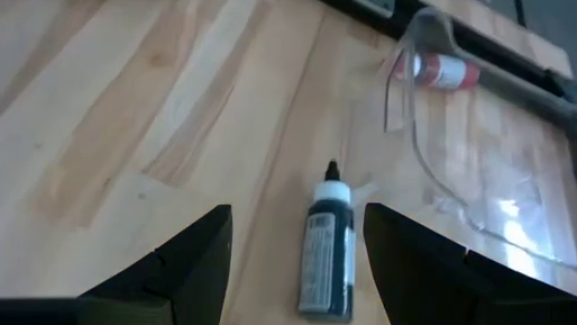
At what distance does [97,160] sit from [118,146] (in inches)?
0.68

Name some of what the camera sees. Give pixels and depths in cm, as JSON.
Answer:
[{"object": "small dark bottle", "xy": [323, 253], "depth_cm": 24.2}]

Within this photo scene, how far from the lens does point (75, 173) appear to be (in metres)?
0.234

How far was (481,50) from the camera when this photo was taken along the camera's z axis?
464 millimetres

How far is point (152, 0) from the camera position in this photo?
0.327m

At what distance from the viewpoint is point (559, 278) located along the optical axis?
0.355m

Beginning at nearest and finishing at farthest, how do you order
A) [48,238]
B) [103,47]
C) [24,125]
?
[48,238]
[24,125]
[103,47]

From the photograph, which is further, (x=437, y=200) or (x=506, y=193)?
(x=506, y=193)

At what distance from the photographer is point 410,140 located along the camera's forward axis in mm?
367

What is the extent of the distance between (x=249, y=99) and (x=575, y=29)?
3244 mm

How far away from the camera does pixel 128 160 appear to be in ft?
0.828

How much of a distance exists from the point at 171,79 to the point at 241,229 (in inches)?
5.39

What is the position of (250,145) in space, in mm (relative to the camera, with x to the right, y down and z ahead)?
(-31, -14, 296)

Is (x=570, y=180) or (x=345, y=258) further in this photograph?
(x=570, y=180)

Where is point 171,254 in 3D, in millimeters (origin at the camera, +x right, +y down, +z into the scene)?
(-24, 18, 72)

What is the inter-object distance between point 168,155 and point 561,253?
0.386 meters

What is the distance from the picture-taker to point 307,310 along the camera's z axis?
229 mm

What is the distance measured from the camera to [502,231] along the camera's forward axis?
0.356 metres
